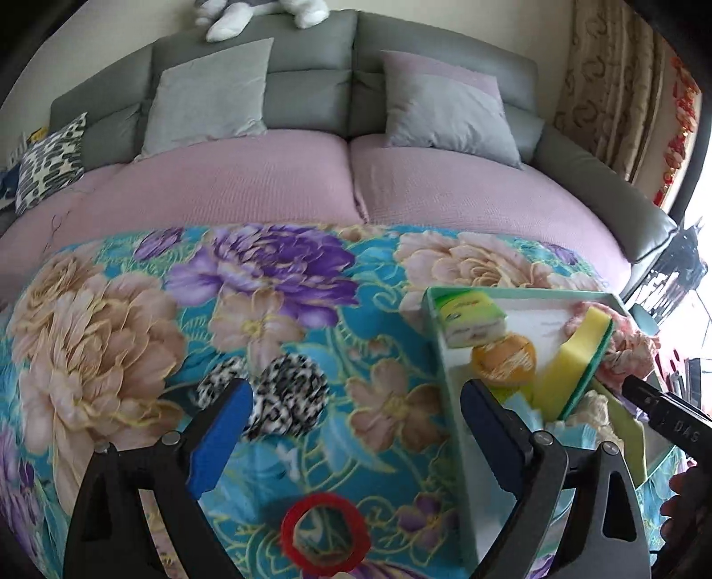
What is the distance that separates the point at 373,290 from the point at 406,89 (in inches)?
25.44

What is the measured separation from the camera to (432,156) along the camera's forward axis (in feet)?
1.808

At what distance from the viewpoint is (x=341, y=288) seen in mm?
259

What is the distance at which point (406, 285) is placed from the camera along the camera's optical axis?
26.9 centimetres

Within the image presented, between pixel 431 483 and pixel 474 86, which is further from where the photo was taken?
pixel 474 86

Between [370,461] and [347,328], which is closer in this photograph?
[370,461]

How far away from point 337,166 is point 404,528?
1.934 feet

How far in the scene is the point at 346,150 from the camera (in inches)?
26.46

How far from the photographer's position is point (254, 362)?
0.659 feet

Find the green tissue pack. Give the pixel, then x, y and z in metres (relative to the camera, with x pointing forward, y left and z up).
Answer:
[471,319], at (0.181, -0.082, -0.009)

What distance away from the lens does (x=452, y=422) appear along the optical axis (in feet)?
0.538

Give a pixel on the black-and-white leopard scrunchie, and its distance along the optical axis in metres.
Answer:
(285,401), 0.159 metres

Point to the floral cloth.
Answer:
[110,311]

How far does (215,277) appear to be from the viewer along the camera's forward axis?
0.835ft

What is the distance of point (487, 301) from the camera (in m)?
0.200

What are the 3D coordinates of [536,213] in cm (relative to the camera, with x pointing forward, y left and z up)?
(44.3, -36.9, 19.0)

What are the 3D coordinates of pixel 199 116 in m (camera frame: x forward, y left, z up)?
(0.513, 0.421, 0.514)

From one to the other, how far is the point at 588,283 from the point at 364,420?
1.294 ft

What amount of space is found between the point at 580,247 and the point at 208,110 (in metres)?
0.972

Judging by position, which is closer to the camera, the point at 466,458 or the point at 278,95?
the point at 466,458
